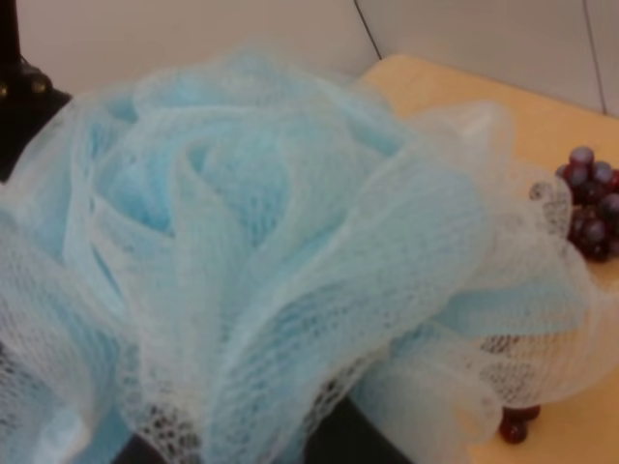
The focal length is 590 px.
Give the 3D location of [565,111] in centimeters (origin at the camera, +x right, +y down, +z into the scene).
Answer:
(24.3, -12.9, 58.3)

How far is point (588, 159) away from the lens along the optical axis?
1.450ft

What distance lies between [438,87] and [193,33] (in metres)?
0.291

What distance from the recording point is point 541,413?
423 mm

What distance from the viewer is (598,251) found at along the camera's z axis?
45.3cm

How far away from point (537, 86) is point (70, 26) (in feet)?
1.534

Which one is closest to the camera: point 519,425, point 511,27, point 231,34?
point 519,425

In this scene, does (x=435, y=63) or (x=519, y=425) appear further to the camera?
(x=435, y=63)

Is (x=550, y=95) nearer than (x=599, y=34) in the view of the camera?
No

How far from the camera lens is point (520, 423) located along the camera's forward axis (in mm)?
414

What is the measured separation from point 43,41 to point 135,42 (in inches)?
3.63

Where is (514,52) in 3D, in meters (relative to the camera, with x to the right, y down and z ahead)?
(0.193, -0.187, 0.583)

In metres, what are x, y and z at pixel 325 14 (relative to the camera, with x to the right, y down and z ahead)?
(0.012, -0.285, 0.741)

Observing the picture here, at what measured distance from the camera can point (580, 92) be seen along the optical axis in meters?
0.549

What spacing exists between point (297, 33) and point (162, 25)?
0.169 metres

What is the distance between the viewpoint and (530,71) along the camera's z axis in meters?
0.584

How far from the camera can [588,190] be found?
0.443 meters

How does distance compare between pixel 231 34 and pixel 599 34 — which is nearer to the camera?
pixel 599 34

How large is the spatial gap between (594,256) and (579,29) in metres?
0.187

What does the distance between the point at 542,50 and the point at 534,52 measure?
0.040ft

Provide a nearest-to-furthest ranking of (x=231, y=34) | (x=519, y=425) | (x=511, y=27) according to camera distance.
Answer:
(x=519, y=425)
(x=511, y=27)
(x=231, y=34)

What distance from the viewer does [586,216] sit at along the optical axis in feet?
1.475

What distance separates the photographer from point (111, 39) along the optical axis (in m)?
0.620
